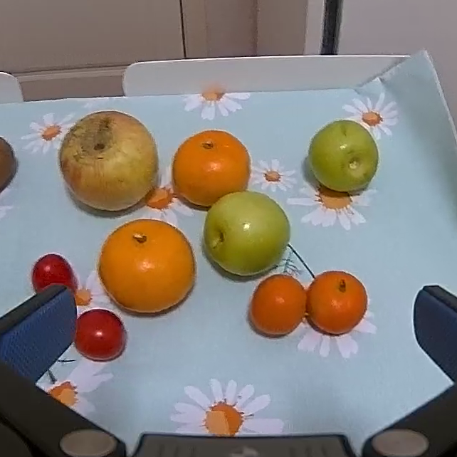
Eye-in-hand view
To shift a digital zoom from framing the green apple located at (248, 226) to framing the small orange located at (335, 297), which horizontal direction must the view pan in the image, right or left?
right
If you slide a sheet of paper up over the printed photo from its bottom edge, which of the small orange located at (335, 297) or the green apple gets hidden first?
the small orange
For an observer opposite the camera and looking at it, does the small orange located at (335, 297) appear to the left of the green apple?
yes
